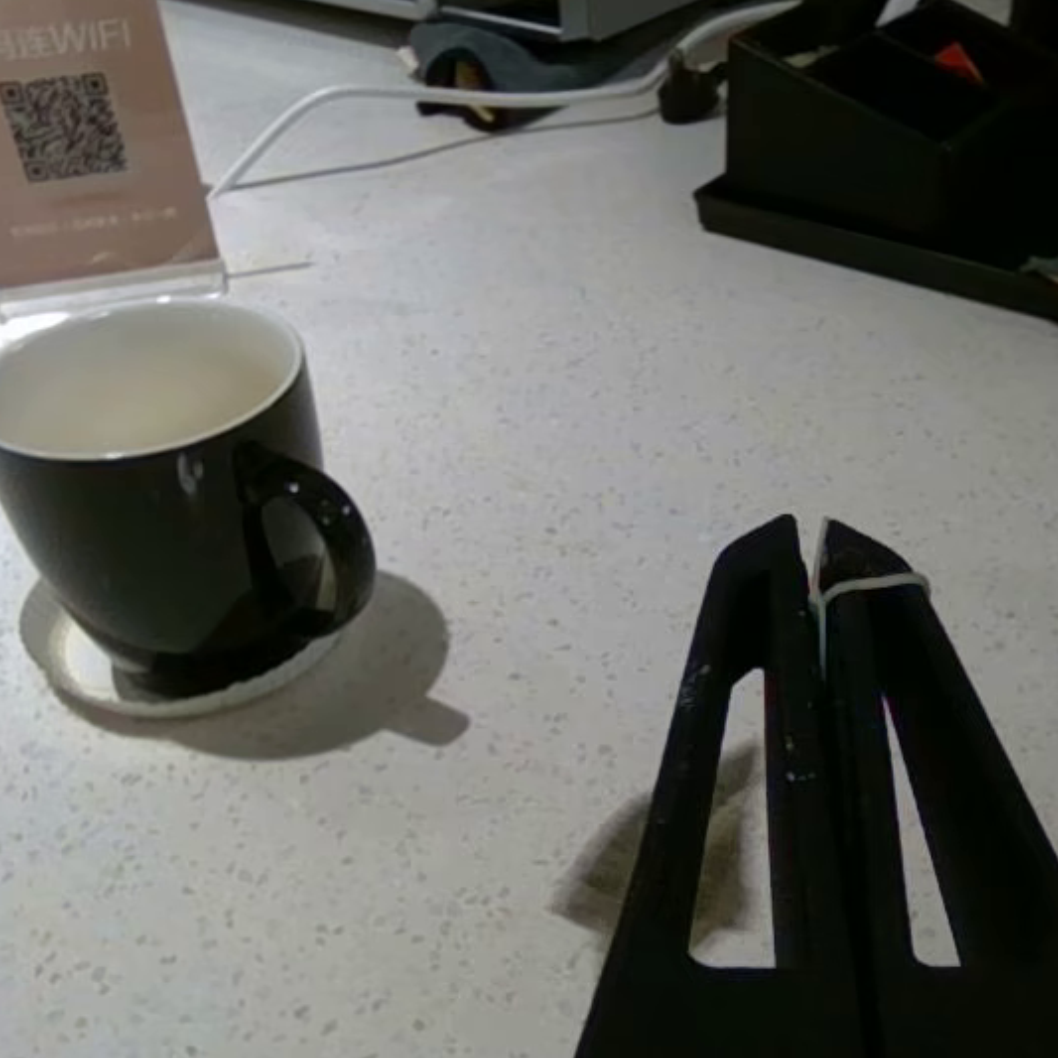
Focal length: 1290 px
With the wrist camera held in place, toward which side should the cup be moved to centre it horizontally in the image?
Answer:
Right
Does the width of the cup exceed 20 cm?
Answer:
No
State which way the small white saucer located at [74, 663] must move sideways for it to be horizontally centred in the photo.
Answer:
Right
